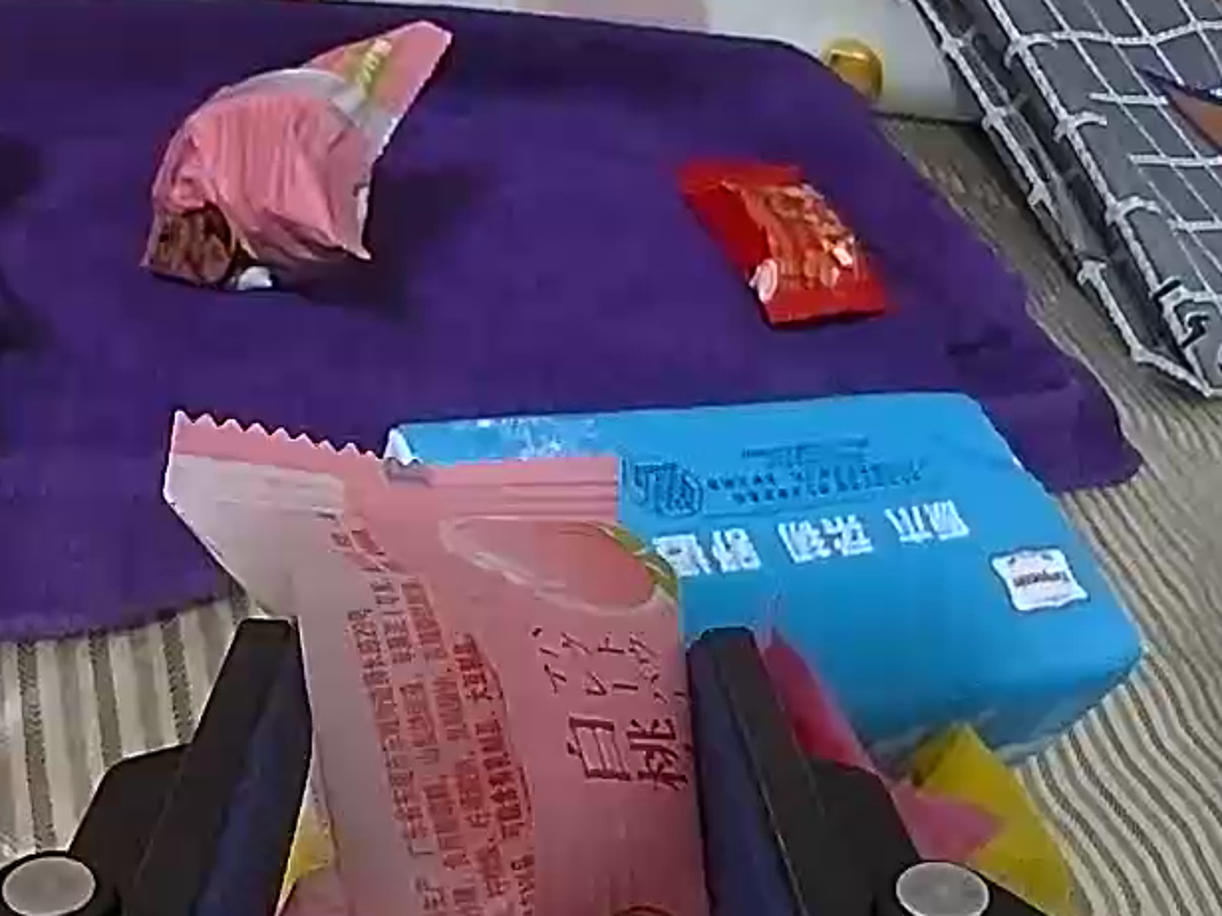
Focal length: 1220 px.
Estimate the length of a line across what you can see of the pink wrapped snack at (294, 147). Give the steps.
True size ≈ 5.0 cm
Endpoints: (195, 109), (373, 178)
Apparent size = √((373 − 195)² + (178 − 109)²) = 191 px
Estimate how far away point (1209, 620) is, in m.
0.342
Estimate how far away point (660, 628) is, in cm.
12.0
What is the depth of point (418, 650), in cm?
11.2
